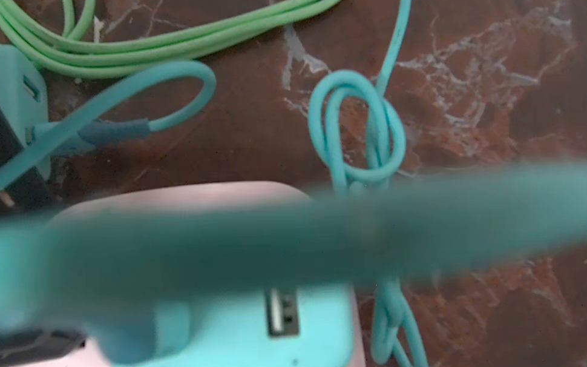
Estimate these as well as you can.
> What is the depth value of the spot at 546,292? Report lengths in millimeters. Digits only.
154
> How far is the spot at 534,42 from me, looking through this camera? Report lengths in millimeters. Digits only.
179
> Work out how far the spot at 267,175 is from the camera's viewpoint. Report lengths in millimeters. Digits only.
154
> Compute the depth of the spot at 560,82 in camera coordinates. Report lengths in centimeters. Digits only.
17.5
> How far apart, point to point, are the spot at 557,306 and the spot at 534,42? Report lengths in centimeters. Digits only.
9.8
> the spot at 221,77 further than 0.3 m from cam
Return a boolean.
false
